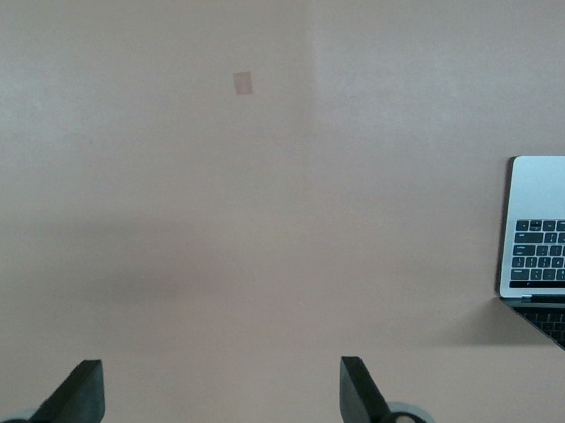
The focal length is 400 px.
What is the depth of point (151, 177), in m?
0.581
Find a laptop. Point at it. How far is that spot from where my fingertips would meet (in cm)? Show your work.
Where the fingertips would meet: at (223, 366), depth ≈ 16.4 cm
Laptop: at (538, 251), depth ≈ 57.8 cm
Ahead = object depth - fingertip depth = 57.8 - 16.4 = 41.4 cm
Right of the fingertips ≈ 43.3 cm
Down from the fingertips ≈ -0.9 cm
Straight-line distance = sqrt(ahead^2 + right^2 + down^2) = sqrt(41.4^2 + 43.3^2 + (-0.9)^2) = 59.9 cm
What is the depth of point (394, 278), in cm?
59.6
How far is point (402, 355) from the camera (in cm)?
61.6
